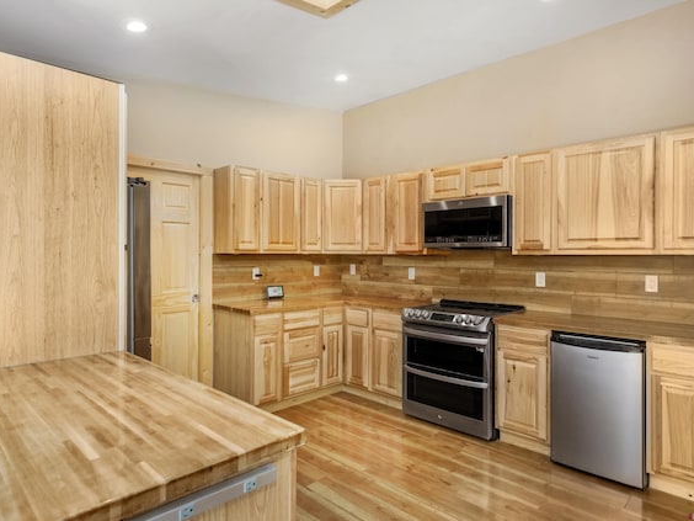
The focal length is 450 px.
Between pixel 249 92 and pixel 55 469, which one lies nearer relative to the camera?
pixel 55 469

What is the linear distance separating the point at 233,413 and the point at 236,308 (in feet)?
8.45

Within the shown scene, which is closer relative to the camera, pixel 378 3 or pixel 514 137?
pixel 378 3

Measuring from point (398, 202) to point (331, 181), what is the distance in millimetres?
783

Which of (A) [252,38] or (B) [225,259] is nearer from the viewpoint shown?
(A) [252,38]

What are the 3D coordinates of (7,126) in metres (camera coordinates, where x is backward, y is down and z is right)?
(-1.93, -0.60, -1.51)

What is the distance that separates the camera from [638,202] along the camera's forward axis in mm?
2969

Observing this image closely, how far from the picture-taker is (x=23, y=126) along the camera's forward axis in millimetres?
1977

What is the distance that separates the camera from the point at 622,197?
9.94ft

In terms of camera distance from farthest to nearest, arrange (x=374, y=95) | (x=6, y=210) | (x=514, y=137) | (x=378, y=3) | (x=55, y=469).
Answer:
1. (x=374, y=95)
2. (x=514, y=137)
3. (x=378, y=3)
4. (x=6, y=210)
5. (x=55, y=469)

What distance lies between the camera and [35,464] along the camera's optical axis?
1.08m

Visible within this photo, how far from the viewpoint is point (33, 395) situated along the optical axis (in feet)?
5.19

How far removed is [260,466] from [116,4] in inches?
114

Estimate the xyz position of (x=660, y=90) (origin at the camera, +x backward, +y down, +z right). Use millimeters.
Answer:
(-3147, -1162, 2139)

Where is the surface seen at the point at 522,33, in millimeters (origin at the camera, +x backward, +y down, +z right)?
(-3364, -1676, 1294)

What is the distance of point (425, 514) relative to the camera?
96.0 inches

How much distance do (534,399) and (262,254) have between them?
274 cm

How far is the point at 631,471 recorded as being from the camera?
2713 mm

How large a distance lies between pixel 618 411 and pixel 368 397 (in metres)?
2.14

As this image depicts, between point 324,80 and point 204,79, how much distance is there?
3.58ft

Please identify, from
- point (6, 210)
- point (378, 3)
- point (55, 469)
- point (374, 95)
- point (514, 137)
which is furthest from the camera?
point (374, 95)

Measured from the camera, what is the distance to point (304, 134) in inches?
197

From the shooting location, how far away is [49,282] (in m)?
2.07
